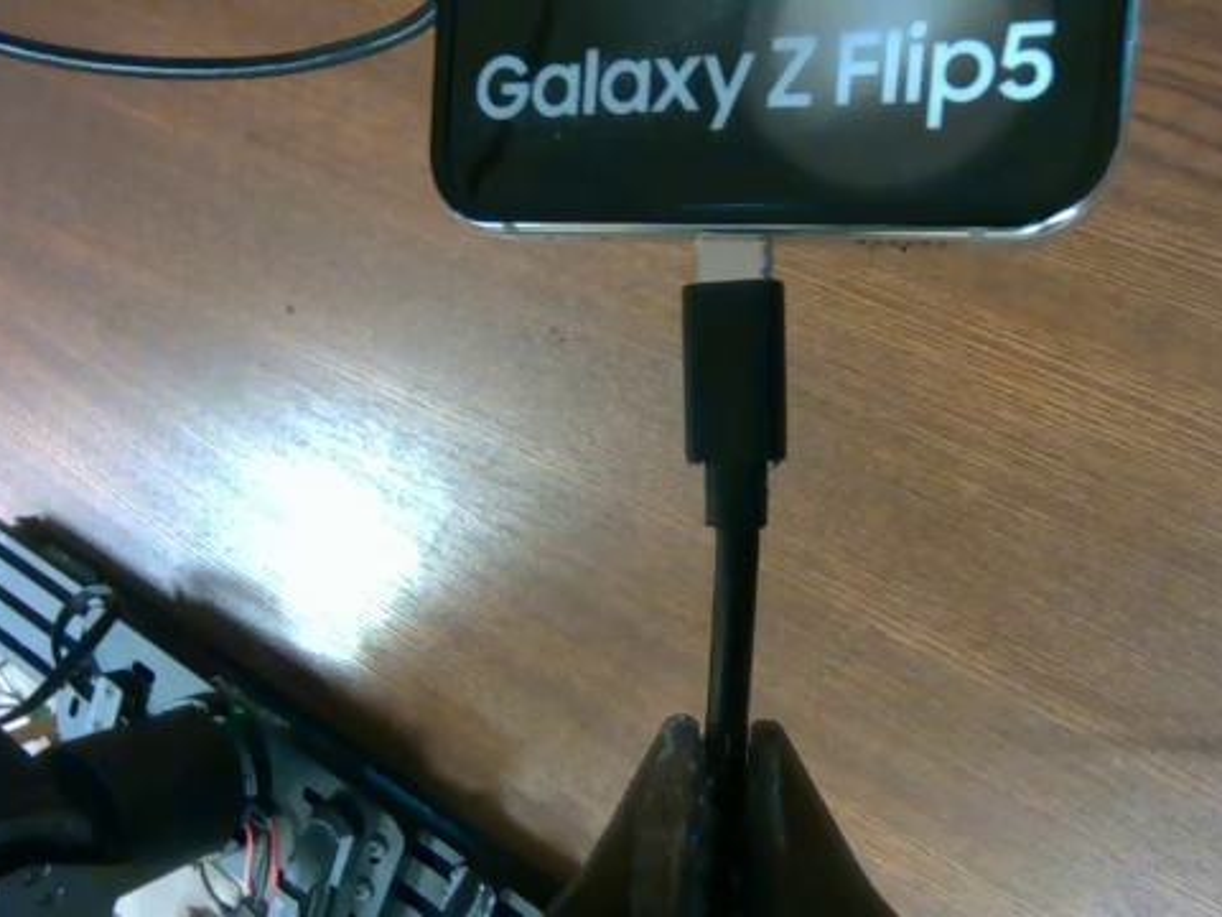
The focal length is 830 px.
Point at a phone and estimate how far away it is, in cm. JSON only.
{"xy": [882, 118], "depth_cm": 7.5}
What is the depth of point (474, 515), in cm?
34.2
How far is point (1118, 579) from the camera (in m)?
0.261
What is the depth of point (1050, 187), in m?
0.072
